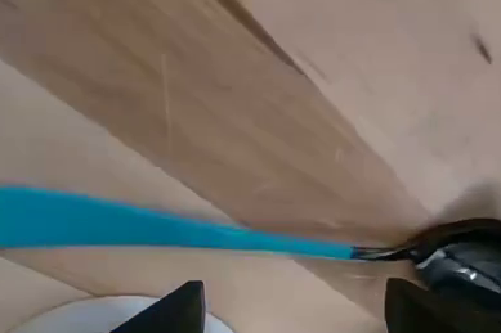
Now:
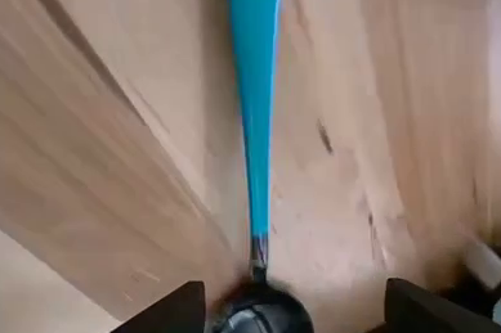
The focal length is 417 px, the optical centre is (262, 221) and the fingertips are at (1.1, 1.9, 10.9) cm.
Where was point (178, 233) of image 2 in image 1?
[351, 178]
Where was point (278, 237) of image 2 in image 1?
[446, 164]
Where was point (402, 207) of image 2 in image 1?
out of view
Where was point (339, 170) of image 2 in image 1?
out of view
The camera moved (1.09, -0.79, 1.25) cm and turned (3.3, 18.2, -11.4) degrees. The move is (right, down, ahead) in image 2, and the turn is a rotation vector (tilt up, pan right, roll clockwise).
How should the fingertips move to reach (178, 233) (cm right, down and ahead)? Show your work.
In image 1: (351, 178)
Lens distortion: small
With the camera's turn undone = (351, 178) rotated by (-3.3, -18.2, 11.4) degrees = (222, 208)
Disparity in x = 222 - 178 = 44 px
Pixels from centre = 222 - 262 = -40 px
Depth = (focal length * move right - pixels from centre * move ahead) / disparity = (417 * 1.09 - (-40) * 1.25) / 44 = (454.53 - (-50)) / 44 = 504.53 / 44 = 11.5 cm
Right of the camera = (x - centre x) * depth / focal length = (178 - 262) * 11.5 / 417 = -2.3 cm
Down from the camera = (y - centre y) * depth / focal length = (233 - 221) * 11.5 / 417 = 0.3 cm
From the fingertips = (right, down, depth) - fingertips = (-2.3, 0.3, 11.5) - (1.1, 1.9, 10.9) = (-3.4, -1.6, 0.6) cm
If I closed now, would that point be between the fingertips? maybe
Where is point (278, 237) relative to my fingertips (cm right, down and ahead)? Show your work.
In image 1: (446, 164)
Lens distortion: small
With the camera's turn undone = (446, 164) rotated by (-3.3, -18.2, 11.4) degrees = (308, 214)
Disparity in x = 308 - 278 = 30 px
Pixels from centre = 308 - 262 = 46 px
Depth = (focal length * move right - pixels from centre * move ahead) / disparity = (417 * 1.09 - 46 * 1.25) / 30 = (454.53 - 57.5) / 30 = 397.03 / 30 = 13.2 cm
Right of the camera = (x - centre x) * depth / focal length = (278 - 262) * 13.2 / 417 = 0.5 cm
Down from the camera = (y - centre y) * depth / focal length = (237 - 221) * 13.2 / 417 = 0.5 cm
From the fingertips = (right, down, depth) - fingertips = (0.5, 0.5, 13.2) - (1.1, 1.9, 10.9) = (-0.6, -1.4, 2.3) cm
If I closed now, would that point be between the fingertips? no
